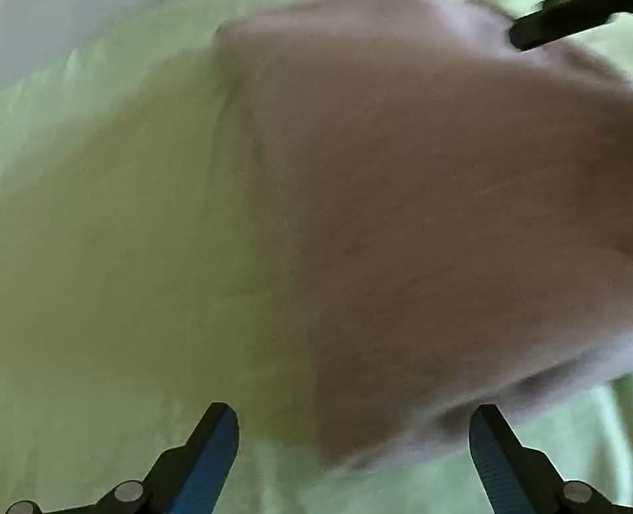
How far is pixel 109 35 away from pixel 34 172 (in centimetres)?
17.5

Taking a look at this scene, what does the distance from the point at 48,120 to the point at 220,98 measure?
0.542 ft

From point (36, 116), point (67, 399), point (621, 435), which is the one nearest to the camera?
point (621, 435)

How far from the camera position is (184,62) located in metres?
0.267

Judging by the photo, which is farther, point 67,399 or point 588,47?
point 588,47

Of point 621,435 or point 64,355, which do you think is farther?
point 64,355

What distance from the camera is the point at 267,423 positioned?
138 millimetres

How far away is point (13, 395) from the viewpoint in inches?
5.89

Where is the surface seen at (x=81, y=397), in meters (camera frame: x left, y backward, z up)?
(0.100, -0.144, -0.055)

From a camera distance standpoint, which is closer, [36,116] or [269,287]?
[269,287]

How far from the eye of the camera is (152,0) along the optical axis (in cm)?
31.1

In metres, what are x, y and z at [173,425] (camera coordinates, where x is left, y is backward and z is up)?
(0.053, -0.133, -0.059)

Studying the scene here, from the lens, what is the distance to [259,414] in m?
0.140

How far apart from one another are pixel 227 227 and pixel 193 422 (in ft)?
0.292

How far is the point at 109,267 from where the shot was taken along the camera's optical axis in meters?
0.180

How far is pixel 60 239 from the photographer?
0.195 metres

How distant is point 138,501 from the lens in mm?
65

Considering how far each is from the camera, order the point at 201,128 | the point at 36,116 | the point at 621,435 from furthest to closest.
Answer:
1. the point at 36,116
2. the point at 201,128
3. the point at 621,435

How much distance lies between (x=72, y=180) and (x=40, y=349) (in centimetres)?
10.9

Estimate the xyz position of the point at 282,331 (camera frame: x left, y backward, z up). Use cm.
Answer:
(1.3, -15.7, -2.9)

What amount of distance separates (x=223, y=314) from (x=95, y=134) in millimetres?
174

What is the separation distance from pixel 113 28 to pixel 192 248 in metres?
0.299

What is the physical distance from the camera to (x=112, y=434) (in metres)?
0.132
